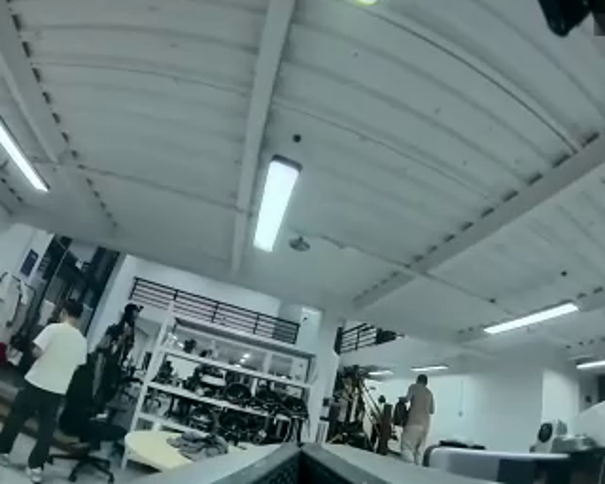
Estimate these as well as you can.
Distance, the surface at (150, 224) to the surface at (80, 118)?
~169.1 centimetres.
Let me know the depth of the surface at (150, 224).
~352.0 centimetres.
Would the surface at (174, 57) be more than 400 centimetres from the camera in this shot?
No.
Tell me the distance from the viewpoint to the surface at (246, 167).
~207.2 centimetres.
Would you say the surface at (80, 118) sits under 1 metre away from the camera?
No.
